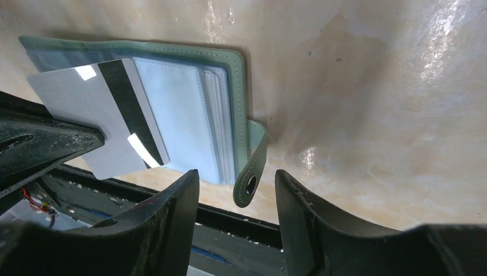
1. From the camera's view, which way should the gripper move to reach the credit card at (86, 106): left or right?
Left.
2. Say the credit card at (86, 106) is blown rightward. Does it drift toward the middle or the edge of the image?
The middle.
